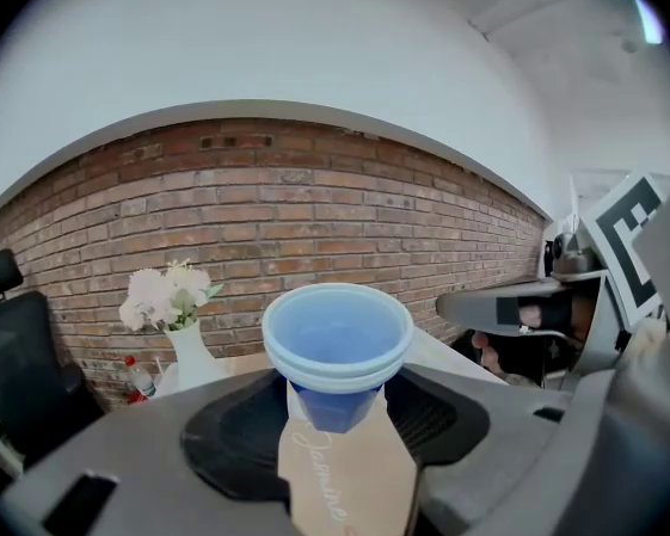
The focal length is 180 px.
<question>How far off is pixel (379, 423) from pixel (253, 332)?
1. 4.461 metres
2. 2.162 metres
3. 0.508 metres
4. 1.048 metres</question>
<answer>3</answer>
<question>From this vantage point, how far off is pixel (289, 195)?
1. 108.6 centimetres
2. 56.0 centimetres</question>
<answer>2</answer>
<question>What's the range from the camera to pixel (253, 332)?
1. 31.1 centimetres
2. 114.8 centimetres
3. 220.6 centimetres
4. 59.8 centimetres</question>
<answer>4</answer>
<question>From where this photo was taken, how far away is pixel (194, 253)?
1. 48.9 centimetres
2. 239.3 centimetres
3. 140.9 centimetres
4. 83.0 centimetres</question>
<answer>1</answer>
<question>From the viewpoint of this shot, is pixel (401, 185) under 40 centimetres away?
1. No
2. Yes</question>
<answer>1</answer>
